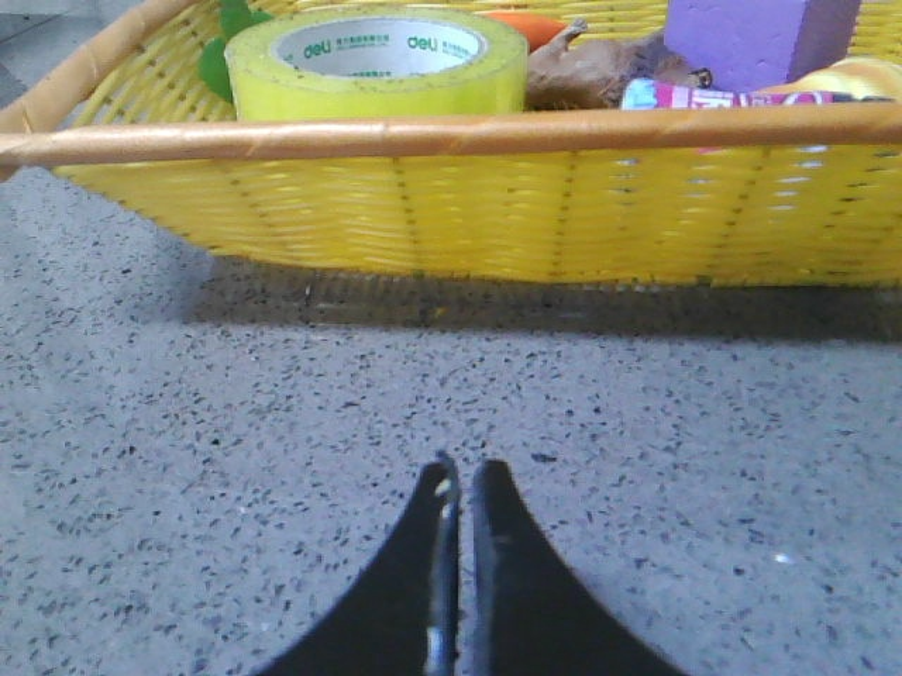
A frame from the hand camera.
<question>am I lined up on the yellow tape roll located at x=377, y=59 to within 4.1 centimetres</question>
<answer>No</answer>
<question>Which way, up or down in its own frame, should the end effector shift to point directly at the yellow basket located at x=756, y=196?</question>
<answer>In the end effector's frame, the vertical direction toward the yellow basket located at x=756, y=196 is up.</answer>
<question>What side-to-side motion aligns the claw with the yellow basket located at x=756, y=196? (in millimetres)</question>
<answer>Roughly 77 millimetres right.</answer>
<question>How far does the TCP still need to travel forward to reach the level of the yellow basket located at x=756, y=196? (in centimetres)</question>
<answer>About 7.8 centimetres along the axis.</answer>
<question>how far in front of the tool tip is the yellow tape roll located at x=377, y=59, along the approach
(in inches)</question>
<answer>The yellow tape roll located at x=377, y=59: 8.9 inches.</answer>
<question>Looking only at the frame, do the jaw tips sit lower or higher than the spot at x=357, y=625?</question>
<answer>In the frame, the jaw tips appear higher than the spot at x=357, y=625.</answer>
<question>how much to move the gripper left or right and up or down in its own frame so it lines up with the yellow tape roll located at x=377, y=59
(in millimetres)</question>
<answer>Move the gripper 32 millimetres left and 72 millimetres up.</answer>
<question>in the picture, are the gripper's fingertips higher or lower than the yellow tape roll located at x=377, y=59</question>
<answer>The gripper's fingertips are lower in the picture.</answer>
